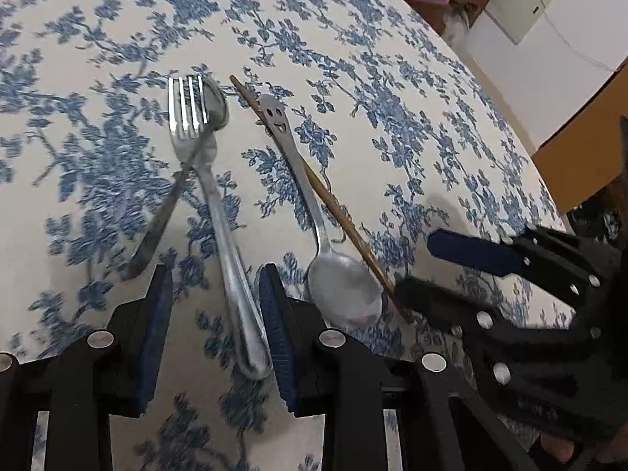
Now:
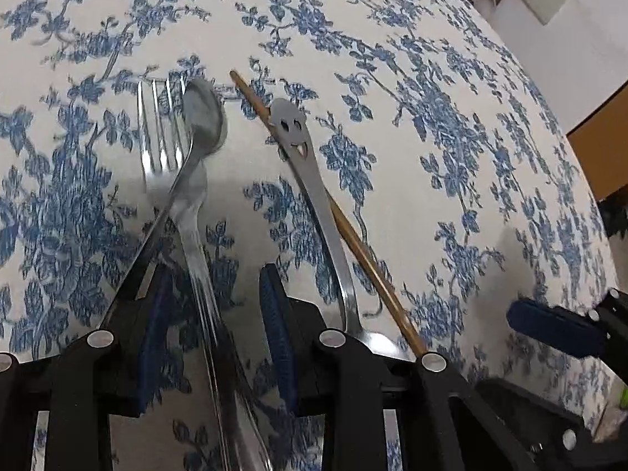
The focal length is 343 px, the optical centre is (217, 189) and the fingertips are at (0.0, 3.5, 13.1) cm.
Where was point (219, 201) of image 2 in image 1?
[225, 159]
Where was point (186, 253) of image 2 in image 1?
[205, 193]
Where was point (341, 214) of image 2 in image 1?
[312, 173]
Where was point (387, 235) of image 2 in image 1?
[347, 189]
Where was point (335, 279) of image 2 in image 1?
[309, 214]
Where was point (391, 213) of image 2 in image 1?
[349, 174]
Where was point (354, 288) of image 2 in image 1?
[323, 222]
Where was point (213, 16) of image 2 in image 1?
[216, 36]
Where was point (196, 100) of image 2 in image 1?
[209, 93]
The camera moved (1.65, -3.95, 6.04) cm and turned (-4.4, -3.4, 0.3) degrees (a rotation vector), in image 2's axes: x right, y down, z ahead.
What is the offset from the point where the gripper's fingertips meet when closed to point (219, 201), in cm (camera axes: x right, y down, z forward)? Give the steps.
Match in image 1: (225, 159)
Lens distortion: small
Corrected for the turn = (225, 159) rotated by (4.4, 3.4, -0.3) degrees = (245, 132)
Disparity in y = 132 - 201 = -69 px
Pixels from centre = 132 - 189 = -57 px
Depth = (focal length × move down - pixels from centre × move ahead) / disparity = (343 × (-3.95) - (-57) × 6.04) / (-69) = (-1354.85 - (-344.28)) / (-69) = -1010.57 / (-69) = 14.6 cm
Right of the camera = (x - centre x) × depth / focal length = (219 - 217) × 14.6 / 343 = 0.1 cm
Down from the camera = (y - centre y) × depth / focal length = (201 - 189) × 14.6 / 343 = 0.5 cm
From the fingertips = (right, down, depth) - fingertips = (0.1, 0.5, 14.6) - (0.0, 3.5, 13.1) = (0.1, -3.0, 1.5) cm
If I closed now, would that point be between the fingertips? no
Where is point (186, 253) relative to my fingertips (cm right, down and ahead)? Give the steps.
Match in image 1: (205, 193)
Lens distortion: small
Corrected for the turn = (205, 193) rotated by (4.4, 3.4, -0.3) degrees = (225, 167)
Disparity in y = 167 - 253 = -86 px
Pixels from centre = 167 - 189 = -22 px
Depth = (focal length × move down - pixels from centre × move ahead) / disparity = (343 × (-3.95) - (-22) × 6.04) / (-86) = (-1354.85 - (-132.88)) / (-86) = -1221.97 / (-86) = 14.2 cm
Right of the camera = (x - centre x) × depth / focal length = (186 - 217) × 14.2 / 343 = -1.3 cm
Down from the camera = (y - centre y) × depth / focal length = (253 - 189) × 14.2 / 343 = 2.6 cm
From the fingertips = (right, down, depth) - fingertips = (-1.3, 2.6, 14.2) - (0.0, 3.5, 13.1) = (-1.3, -0.9, 1.1) cm
If I closed now, would that point be between the fingertips? maybe
